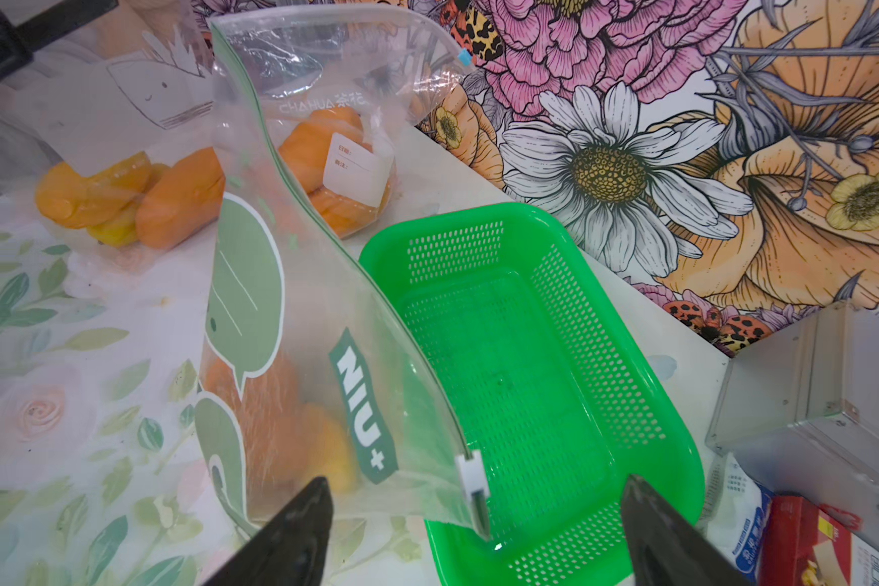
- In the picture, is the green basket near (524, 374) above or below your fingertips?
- above
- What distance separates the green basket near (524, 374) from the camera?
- 431mm
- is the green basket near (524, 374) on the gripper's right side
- yes
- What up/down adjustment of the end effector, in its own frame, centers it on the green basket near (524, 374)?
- 187mm down
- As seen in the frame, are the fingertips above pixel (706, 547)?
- yes
